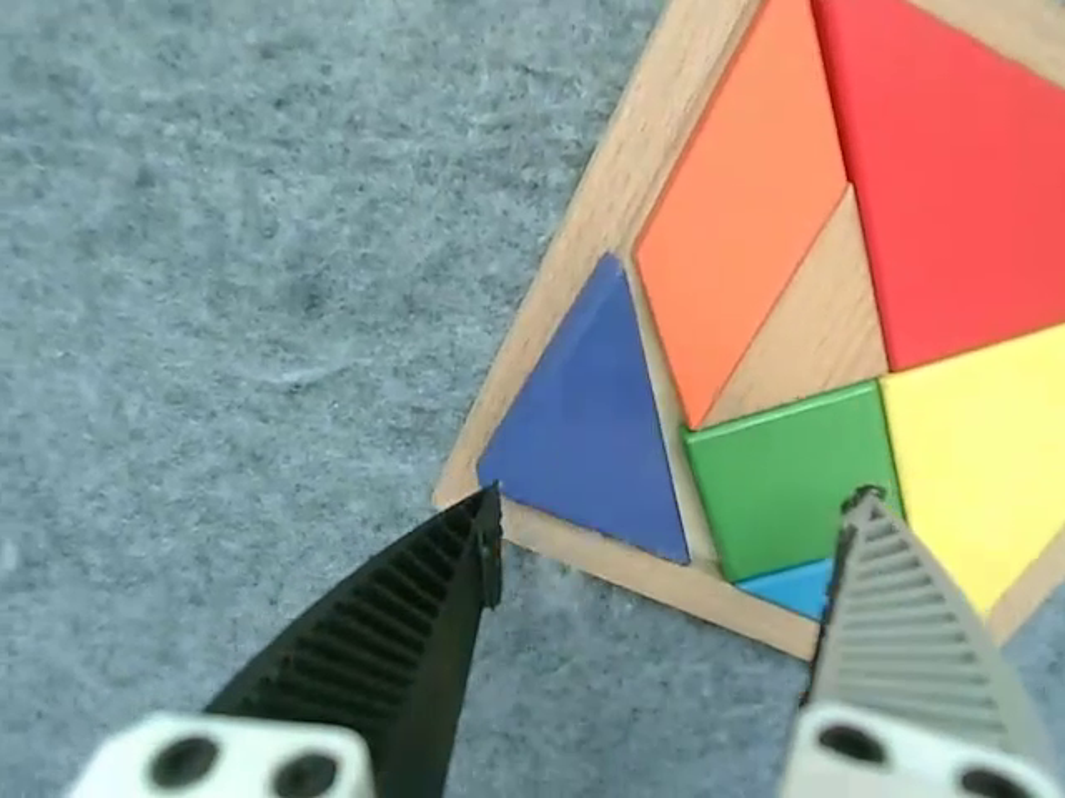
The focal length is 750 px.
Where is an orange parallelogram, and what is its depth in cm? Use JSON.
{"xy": [741, 218], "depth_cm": 12.3}
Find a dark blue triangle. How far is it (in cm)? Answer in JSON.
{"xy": [591, 433], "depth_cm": 14.1}
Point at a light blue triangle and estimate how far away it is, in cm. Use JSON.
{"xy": [791, 586], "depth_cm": 15.0}
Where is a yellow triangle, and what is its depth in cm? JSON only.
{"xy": [982, 467], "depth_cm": 13.7}
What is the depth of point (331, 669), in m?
0.088
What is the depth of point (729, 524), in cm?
14.5
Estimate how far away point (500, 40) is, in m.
0.121
